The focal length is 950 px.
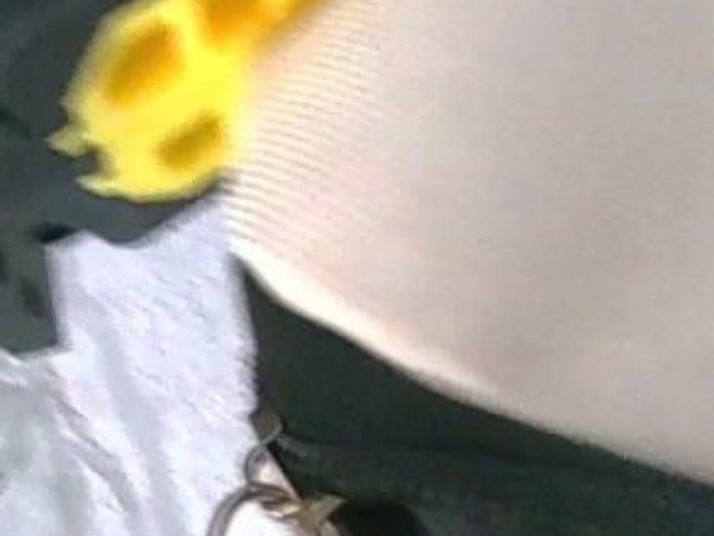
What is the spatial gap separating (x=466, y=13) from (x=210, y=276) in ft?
0.523

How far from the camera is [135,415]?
0.865ft

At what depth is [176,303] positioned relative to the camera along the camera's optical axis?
0.849ft

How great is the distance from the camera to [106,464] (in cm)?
26.9

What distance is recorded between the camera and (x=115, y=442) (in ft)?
0.878

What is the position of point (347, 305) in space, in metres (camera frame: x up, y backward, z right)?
(-0.004, -0.086, -0.001)

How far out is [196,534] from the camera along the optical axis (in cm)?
24.1

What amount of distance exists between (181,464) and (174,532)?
18 mm

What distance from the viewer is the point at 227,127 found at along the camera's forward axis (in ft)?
0.410

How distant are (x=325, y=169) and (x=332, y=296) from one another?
0.013 meters

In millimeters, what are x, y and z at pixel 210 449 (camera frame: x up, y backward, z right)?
(-47, -241, -38)

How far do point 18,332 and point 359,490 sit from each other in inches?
2.89

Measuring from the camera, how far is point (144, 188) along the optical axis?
0.122 metres

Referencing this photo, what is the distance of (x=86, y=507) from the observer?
272mm

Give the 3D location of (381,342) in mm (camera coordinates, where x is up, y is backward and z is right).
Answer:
(-7, -86, 2)

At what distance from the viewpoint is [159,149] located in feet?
0.384

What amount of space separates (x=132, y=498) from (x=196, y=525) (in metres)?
0.028
